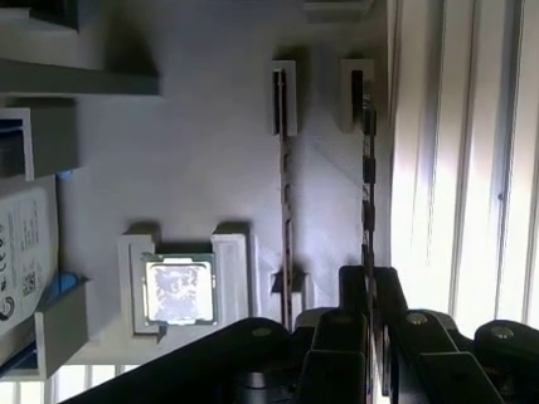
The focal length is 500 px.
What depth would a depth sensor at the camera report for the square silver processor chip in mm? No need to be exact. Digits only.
247
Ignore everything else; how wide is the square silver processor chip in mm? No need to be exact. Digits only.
35
